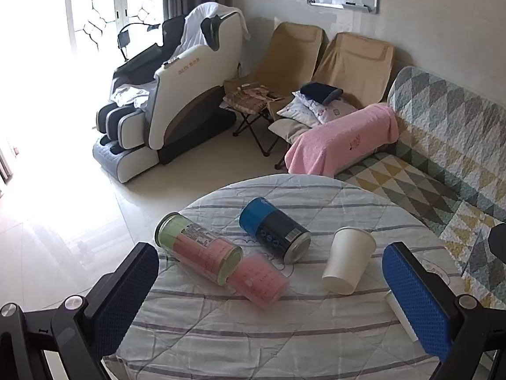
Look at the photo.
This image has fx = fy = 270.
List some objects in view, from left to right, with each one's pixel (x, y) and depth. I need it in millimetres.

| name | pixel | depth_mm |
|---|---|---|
| white massage chair | [169, 97] | 1608 |
| pink plastic cup | [254, 278] | 343 |
| blue and black can | [288, 240] | 396 |
| tan folding chair | [290, 61] | 1963 |
| pink towel | [326, 149] | 1030 |
| white paper cup | [352, 249] | 376 |

